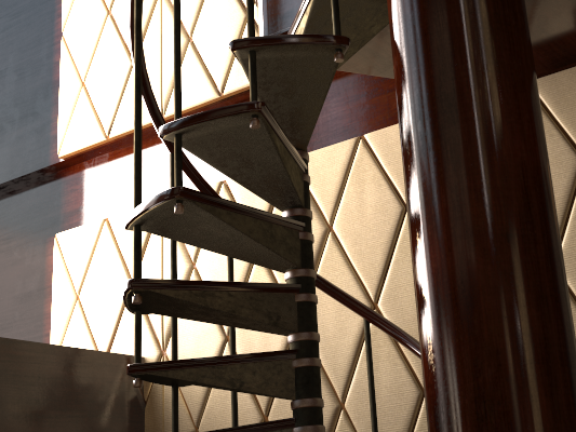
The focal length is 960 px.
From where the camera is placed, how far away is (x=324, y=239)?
10.6 ft

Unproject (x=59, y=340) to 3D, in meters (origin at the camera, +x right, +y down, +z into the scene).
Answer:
(-0.89, 0.49, 3.89)

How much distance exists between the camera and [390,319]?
117 inches

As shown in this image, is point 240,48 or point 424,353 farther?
point 240,48

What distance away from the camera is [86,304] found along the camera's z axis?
3.84 meters

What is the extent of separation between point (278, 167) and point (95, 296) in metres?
1.63

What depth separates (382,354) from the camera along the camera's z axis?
297cm

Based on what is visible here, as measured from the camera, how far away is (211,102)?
3.72m

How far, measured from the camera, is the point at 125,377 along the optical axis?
138 inches

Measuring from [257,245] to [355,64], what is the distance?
73 cm

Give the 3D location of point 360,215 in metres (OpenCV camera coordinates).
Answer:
(0.24, 0.00, 3.14)

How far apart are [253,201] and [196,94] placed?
57 centimetres

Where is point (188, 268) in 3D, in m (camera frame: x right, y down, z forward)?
(-0.36, 0.19, 3.56)

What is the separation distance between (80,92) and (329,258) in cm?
158

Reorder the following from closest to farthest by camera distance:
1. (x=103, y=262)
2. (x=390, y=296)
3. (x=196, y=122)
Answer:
1. (x=196, y=122)
2. (x=390, y=296)
3. (x=103, y=262)

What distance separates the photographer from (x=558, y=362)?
5.72 feet

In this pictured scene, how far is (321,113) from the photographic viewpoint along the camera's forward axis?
3.47 metres

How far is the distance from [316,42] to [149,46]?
1.85 metres

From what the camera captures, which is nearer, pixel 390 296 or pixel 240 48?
pixel 240 48

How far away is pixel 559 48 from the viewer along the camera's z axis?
2.80 meters

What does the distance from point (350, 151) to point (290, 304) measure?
894mm

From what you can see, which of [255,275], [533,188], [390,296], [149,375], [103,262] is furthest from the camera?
[103,262]

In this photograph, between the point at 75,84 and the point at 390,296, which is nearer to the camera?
the point at 390,296
